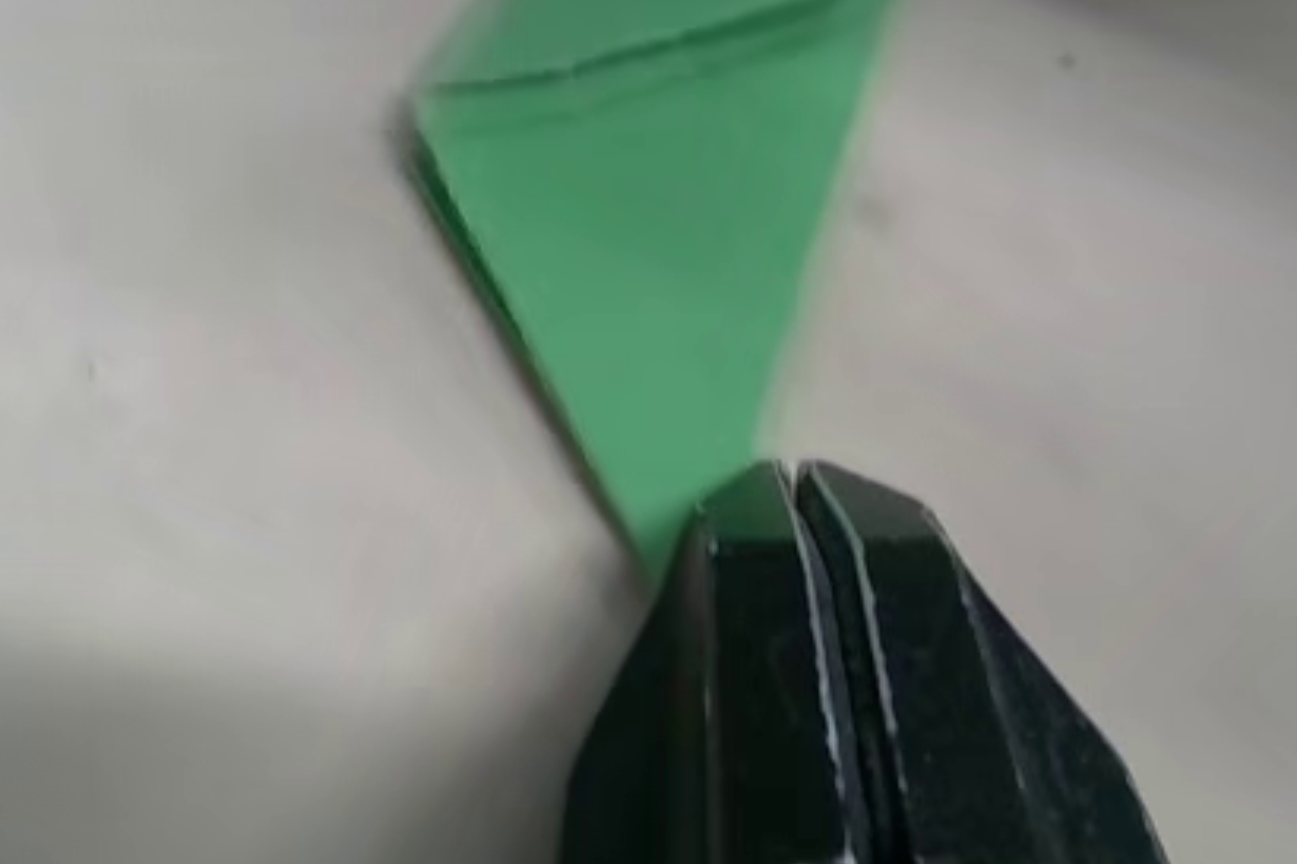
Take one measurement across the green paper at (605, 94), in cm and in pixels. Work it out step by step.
True size ≈ 3.7 cm
Endpoints: (448, 47), (836, 163)
Size in the image = √((836 − 448)² + (163 − 47)²) = 405 px
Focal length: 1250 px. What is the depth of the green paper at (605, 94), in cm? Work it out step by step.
Distance = focal length × true size ÷ size in the image = 1250 × 3.7 ÷ 405 = 11.4 cm
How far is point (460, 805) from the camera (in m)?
0.085
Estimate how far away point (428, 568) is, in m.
0.093
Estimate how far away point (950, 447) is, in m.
0.106
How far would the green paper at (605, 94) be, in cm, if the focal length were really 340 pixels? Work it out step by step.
Distance = focal length × true size ÷ size in the image = 340 × 3.7 ÷ 405 = 3.1 cm
